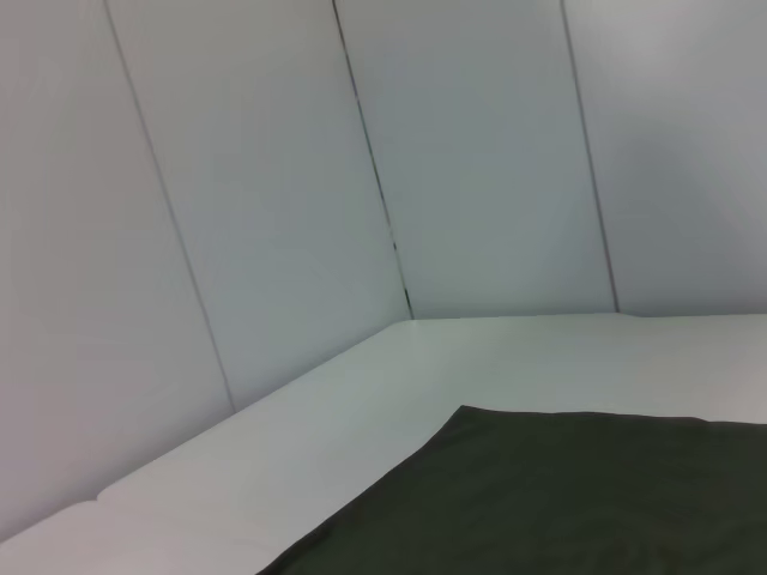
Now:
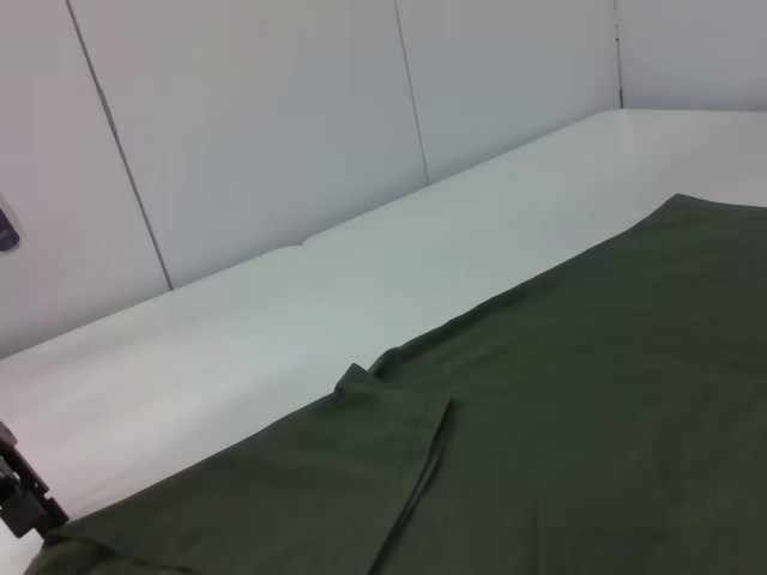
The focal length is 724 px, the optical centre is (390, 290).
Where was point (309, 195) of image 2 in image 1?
[98, 440]
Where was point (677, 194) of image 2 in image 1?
[462, 406]
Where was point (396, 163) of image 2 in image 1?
[195, 393]
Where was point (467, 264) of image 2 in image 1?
[268, 502]
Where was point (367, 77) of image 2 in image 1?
[158, 312]
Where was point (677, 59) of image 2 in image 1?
[452, 274]
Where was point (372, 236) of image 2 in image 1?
[168, 478]
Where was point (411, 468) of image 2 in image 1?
out of view
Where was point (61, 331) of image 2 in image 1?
out of view
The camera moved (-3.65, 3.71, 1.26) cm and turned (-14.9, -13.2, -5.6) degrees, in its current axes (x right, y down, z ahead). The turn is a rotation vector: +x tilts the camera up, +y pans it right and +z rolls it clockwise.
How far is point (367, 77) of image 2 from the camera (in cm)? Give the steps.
Same point in image 1: (158, 312)
Lens distortion: small
Without the rotation = (158, 312) rotated by (14.9, 13.2, 5.6) degrees = (337, 109)
Disparity in y = 109 − 77 = 32 px
Pixels from centre = 109 − 290 = -181 px
Depth = (focal length × move down − pixels from centre × move ahead) ÷ disparity = (724 × 3.71 − (-181) × 1.26) ÷ 32 = (2686.04 − (-228.06)) ÷ 32 = 2914.1 ÷ 32 = 91.1 cm
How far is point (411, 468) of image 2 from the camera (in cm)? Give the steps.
Same point in image 1: out of view, so can't triangulate
Depth by eye ≈ 43.4 cm
